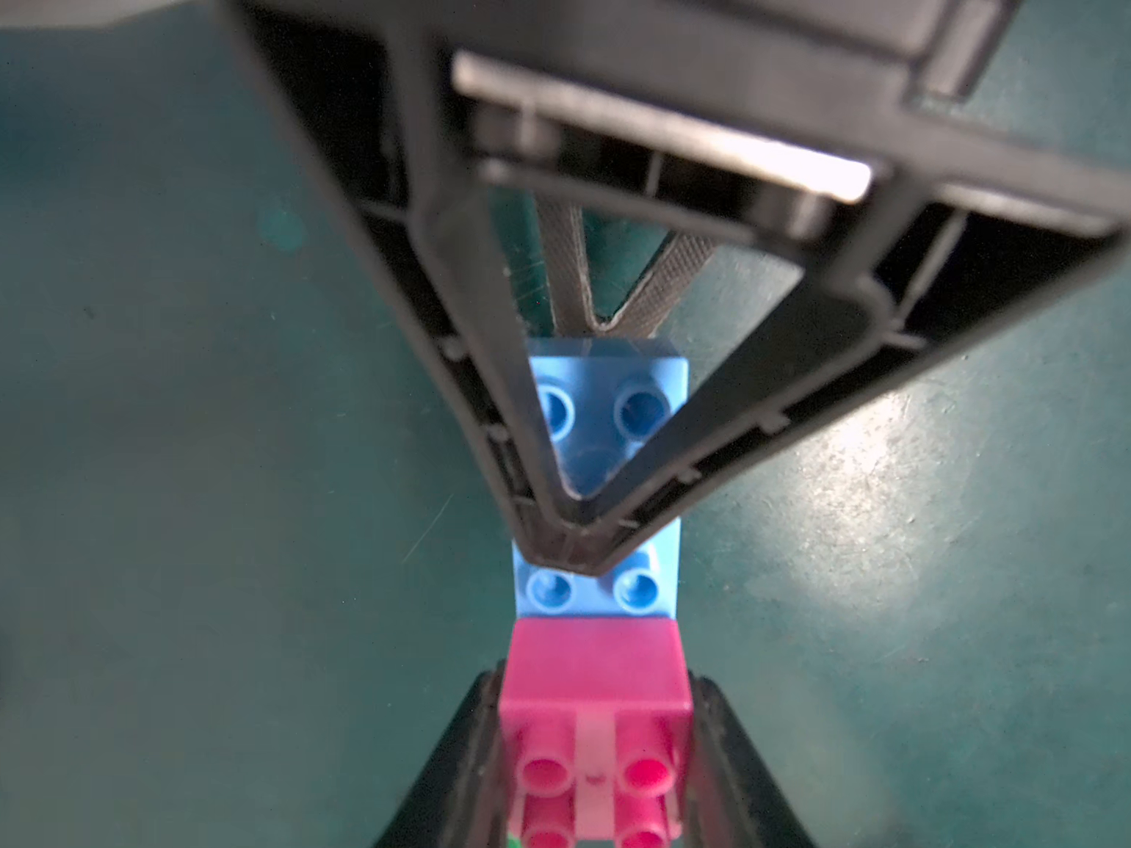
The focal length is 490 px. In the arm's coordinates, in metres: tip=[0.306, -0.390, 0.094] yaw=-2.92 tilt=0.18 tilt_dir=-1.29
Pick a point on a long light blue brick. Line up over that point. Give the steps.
Long light blue brick: at (593, 415)
Spot straight below the gripper: (602, 708)
Offset right in the image ≈ -0.001 m
Offset up in the image ≈ 0.053 m
Image right, in the arm's axes = (cos(yaw), sin(yaw)) = (cos(-2.92), sin(-2.92)) = (-0.976, -0.220)
Image up, in the arm's axes = (-sin(yaw), cos(yaw)) = (0.220, -0.976)
Move = offset right × image right + offset up × image up = -0.001 × (-0.976, -0.220) + 0.053 × (0.220, -0.976) = (0.013, -0.052) m
New position = tip + move = (0.306, -0.390) + (0.013, -0.052) = (0.319, -0.442) m
Distance to move = √(0.013² + (-0.052)²) = 0.054 m
Already lined up (within 0.02 m)? 0.054 ≥ 0.02, so no
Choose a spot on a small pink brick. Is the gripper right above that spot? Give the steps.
Small pink brick: at (593, 659)
Spot straight below the gripper: (602, 708)
Offset right in the image ≈ -0.001 m
Offset up in the image ≈ 0.016 m
Image right, in the arm's axes = (cos(yaw), sin(yaw)) = (cos(-2.92), sin(-2.92)) = (-0.976, -0.220)
Image up, in the arm's axes = (-sin(yaw), cos(yaw)) = (0.220, -0.976)
Move = offset right × image right + offset up × image up = -0.001 × (-0.976, -0.220) + 0.016 × (0.220, -0.976) = (0.004, -0.015) m
New position = tip + move = (0.306, -0.390) + (0.004, -0.015) = (0.310, -0.405) m
Distance to move = √(0.004² + (-0.015)²) = 0.016 m
Lined up (within 0.02 m)? 0.016 < 0.02, so yes
